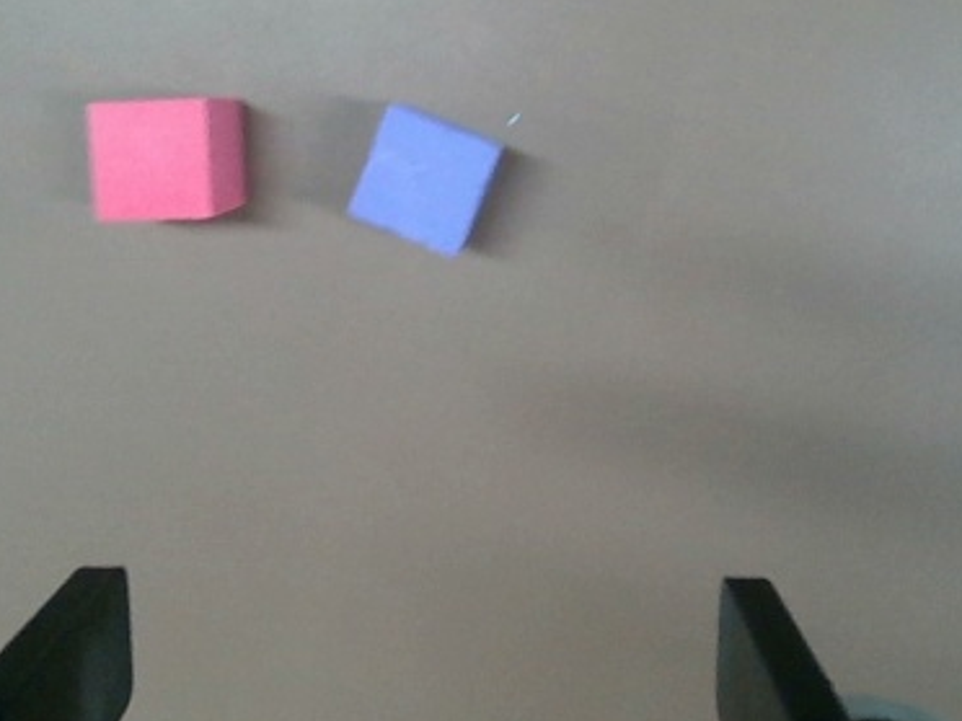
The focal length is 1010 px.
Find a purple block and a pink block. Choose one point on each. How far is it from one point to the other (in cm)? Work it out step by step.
Purple block: pixel (420, 192), depth ≈ 49.2 cm
Pink block: pixel (166, 158), depth ≈ 49.7 cm
Offset in the image plane ≈ 12.7 cm
Depth offset = 49.7 - 49.2 = 0.5 cm
Total distance = sqrt(offset in the image plane^2 + depth offset^2) = sqrt(12.7^2 + 0.5^2) = 12.7 cm
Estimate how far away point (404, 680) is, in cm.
59.1
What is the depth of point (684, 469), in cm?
56.6
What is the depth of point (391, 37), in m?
0.541
